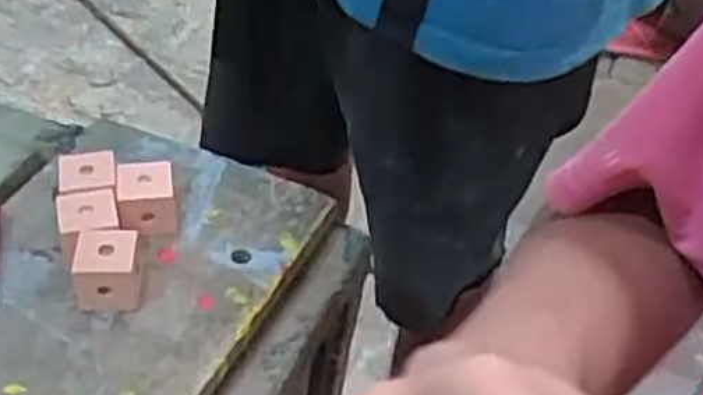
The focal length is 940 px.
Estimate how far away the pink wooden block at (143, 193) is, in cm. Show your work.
Edge pixels: (147, 161), (148, 236)
Physical span ≈ 4.3 cm
Apparent span = √((148 - 147)² + (236 - 161)²) = 75 px
Depth = focal length × physical span / apparent span = 940 × 4.3 / 75 = 53.9 cm
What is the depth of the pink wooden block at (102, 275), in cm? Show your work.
Edge pixels: (106, 229), (106, 312)
Physical span ≈ 4.4 cm
Apparent span = 312 - 229 = 83 px
Depth = focal length × physical span / apparent span = 940 × 4.4 / 83 = 49.8 cm
